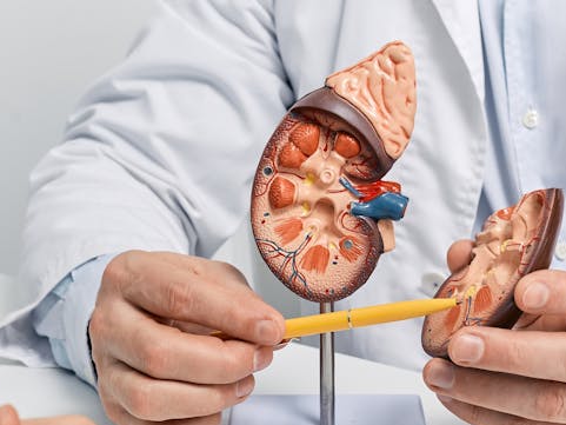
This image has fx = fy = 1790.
width across the anatomical kidney model at (x=335, y=178) = 7.6 centimetres
true length of the anatomical kidney model at (x=335, y=178) = 13.6 centimetres
